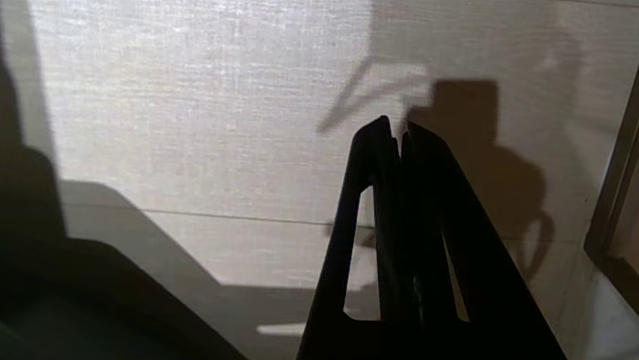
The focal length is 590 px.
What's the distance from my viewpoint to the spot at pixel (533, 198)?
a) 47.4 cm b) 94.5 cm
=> a
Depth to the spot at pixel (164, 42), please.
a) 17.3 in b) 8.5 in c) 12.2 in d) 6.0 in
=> a
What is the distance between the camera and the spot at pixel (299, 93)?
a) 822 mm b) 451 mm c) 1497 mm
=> b
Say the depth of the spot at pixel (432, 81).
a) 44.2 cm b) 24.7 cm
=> a
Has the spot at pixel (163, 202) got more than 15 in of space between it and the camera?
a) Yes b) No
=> a
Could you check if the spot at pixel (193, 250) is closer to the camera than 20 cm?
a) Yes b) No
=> b
